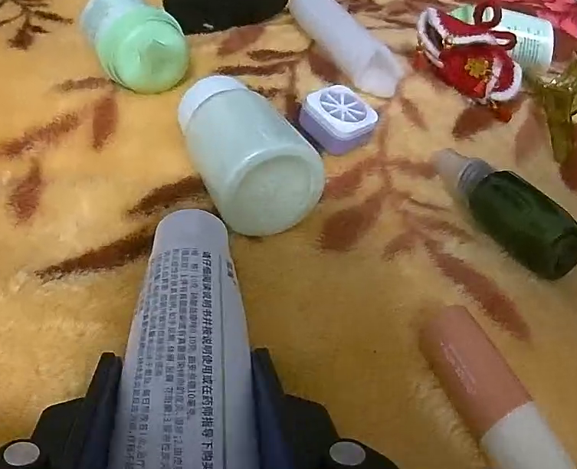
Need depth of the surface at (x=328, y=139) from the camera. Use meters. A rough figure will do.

That's 0.22 m.

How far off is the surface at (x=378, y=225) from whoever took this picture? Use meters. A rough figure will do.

The surface at (x=378, y=225) sits about 0.19 m away.

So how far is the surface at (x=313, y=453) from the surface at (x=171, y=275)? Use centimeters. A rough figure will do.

That's roughly 6 cm.

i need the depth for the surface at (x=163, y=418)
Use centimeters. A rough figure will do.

Maybe 9 cm.

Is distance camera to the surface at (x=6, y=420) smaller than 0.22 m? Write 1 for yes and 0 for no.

1

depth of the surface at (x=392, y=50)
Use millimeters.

That's 318 mm.

